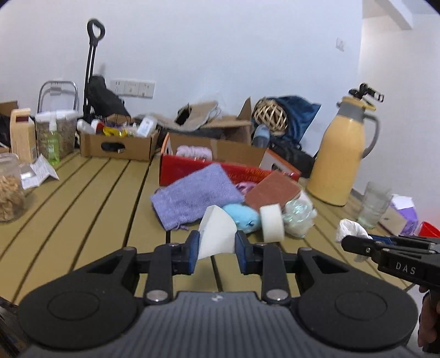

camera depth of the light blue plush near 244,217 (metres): 0.312
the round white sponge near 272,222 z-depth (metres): 0.294
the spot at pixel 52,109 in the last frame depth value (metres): 0.867
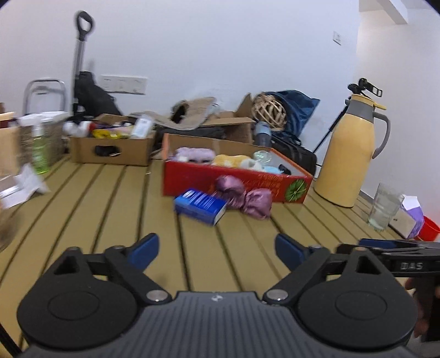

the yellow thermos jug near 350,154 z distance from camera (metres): 0.452
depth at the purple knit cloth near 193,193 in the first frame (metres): 0.324
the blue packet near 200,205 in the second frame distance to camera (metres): 0.324
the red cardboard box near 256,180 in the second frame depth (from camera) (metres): 0.401
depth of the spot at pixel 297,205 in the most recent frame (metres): 0.457
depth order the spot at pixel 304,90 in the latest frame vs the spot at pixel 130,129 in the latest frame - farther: spot at pixel 304,90 in the latest frame
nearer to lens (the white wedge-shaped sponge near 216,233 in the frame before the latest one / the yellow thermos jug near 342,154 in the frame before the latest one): white wedge-shaped sponge
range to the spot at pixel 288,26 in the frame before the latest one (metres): 0.951
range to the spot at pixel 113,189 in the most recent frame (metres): 0.359
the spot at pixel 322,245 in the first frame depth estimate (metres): 0.331
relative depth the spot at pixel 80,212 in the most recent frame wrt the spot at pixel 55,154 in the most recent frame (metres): -0.122
